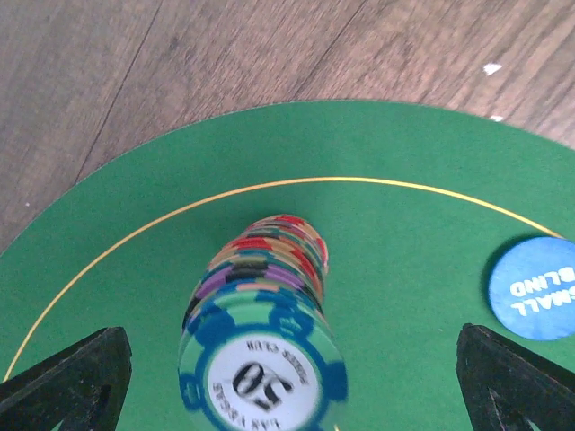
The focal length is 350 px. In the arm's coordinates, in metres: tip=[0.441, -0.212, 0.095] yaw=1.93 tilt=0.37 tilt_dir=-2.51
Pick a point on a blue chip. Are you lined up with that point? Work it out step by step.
Blue chip: at (532, 283)
Where the gripper would land: (293, 346)
Gap right in the image ≈ 0.103 m
Gap up in the image ≈ -0.001 m
Image right, in the arm's axes = (cos(yaw), sin(yaw)) = (cos(1.93), sin(1.93)) = (-0.352, 0.936)
Image up, in the arm's axes = (-sin(yaw), cos(yaw)) = (-0.936, -0.352)
Move = gap right · image right + gap up · image up = 0.103 · (-0.352, 0.936) + (-0.001) · (-0.936, -0.352) = (-0.035, 0.097) m
New position = tip + move = (0.441, -0.212) + (-0.035, 0.097) = (0.406, -0.115) m
Length of the move = √((-0.035)² + 0.097²) = 0.103 m
Lined up (within 0.02 m)? 0.103 ≥ 0.02, so no
